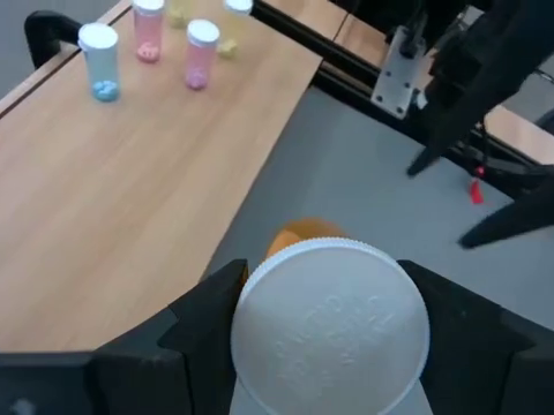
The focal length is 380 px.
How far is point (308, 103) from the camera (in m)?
0.47
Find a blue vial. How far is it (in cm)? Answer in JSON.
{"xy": [96, 36], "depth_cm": 27.7}
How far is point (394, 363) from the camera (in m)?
0.08
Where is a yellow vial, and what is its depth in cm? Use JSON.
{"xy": [230, 46], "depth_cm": 38.6}
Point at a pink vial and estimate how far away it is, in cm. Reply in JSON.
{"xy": [204, 34], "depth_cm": 31.4}
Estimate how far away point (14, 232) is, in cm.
25.8
